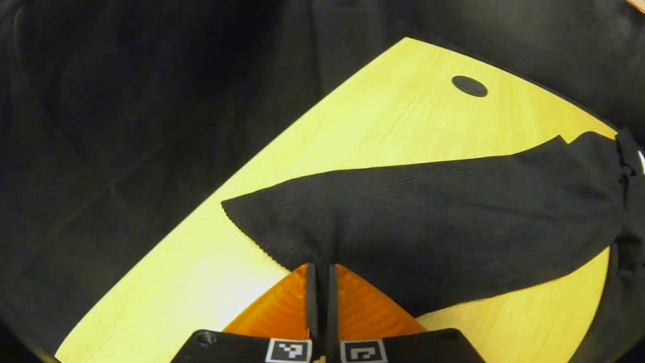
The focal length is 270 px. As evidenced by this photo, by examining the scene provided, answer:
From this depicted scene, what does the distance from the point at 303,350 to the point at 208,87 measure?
0.496m

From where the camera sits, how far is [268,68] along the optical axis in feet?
1.760

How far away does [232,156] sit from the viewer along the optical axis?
1.857 feet

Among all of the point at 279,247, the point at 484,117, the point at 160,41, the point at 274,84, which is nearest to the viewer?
the point at 279,247

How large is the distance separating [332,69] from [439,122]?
0.544m

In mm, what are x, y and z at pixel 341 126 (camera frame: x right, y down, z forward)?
(16, -53, 220)

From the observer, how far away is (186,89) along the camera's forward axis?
0.391 metres

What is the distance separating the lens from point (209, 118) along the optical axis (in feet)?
1.549

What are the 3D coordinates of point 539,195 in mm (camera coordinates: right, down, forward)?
(187, 20, 169)

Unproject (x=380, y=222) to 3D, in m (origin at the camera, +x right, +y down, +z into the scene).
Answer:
(0.037, 0.030, 0.163)

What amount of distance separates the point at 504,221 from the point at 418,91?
184 mm

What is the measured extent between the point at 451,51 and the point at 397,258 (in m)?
0.418

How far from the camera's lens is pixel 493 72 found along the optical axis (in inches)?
12.94

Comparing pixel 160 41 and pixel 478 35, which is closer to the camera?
pixel 160 41

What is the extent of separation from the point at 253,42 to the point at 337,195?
0.471 metres

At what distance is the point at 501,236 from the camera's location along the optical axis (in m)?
0.150

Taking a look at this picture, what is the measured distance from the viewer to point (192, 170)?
0.485 metres

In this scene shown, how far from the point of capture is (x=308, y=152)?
0.665 ft

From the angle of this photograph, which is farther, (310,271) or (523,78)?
(523,78)

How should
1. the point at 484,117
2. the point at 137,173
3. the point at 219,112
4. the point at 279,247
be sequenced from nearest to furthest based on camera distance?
the point at 279,247 → the point at 484,117 → the point at 137,173 → the point at 219,112

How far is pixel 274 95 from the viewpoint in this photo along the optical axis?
0.590m

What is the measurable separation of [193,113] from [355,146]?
36.8 cm

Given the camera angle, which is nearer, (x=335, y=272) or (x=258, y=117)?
(x=335, y=272)
